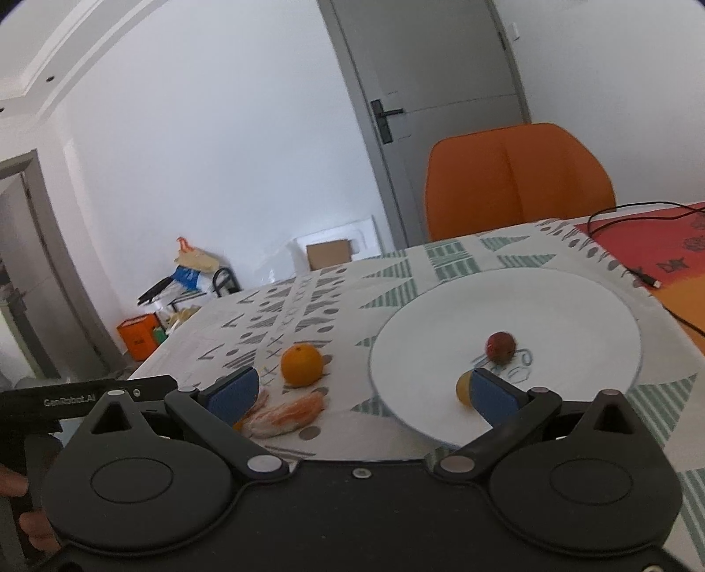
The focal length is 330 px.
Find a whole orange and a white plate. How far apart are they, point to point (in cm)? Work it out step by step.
Whole orange: at (302, 362), depth ≈ 29.5 cm
White plate: at (578, 340), depth ≈ 22.1 cm
Difference across the image ≈ 23.0 cm
Depth difference = 29.5 - 22.1 = 7.4 cm
Distance = sqrt(difference across the image^2 + depth difference^2) = sqrt(23.0^2 + 7.4^2) = 24.2 cm
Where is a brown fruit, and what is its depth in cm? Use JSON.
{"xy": [500, 348], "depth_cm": 23.7}
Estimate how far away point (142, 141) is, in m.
1.633
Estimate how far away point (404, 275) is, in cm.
45.0
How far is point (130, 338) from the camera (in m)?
2.150
